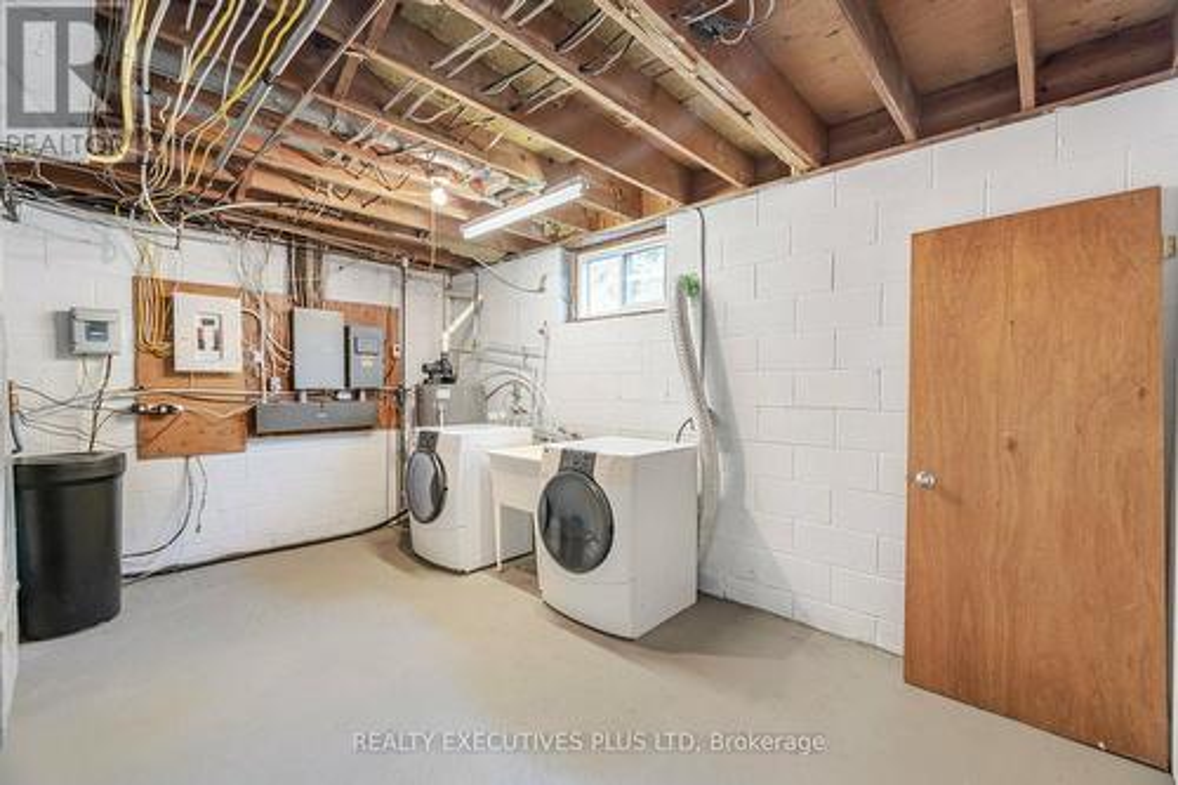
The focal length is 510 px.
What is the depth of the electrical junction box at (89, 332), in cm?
303.3
